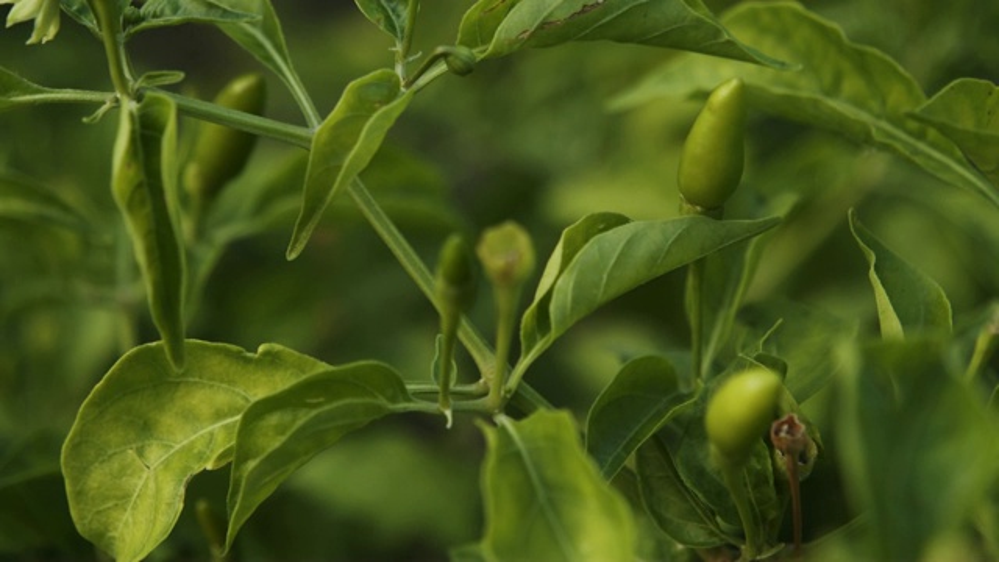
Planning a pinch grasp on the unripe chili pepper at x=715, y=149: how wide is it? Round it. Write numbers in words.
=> One centimetre.
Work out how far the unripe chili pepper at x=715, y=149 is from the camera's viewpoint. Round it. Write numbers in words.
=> Thirty-four centimetres.
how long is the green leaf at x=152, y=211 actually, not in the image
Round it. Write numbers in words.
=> Four centimetres.
